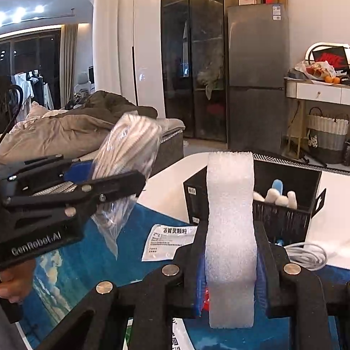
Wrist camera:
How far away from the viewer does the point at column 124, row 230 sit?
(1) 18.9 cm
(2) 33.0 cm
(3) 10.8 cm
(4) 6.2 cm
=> 2
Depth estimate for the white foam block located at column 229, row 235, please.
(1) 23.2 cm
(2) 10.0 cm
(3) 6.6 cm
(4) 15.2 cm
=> 2
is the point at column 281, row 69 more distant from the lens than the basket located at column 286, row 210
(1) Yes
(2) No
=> 1
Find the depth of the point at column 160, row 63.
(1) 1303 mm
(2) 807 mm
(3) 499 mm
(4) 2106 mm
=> 4
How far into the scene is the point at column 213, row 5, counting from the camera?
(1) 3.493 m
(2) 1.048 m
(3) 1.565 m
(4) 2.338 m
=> 3
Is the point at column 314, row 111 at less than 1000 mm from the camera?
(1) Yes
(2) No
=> 2
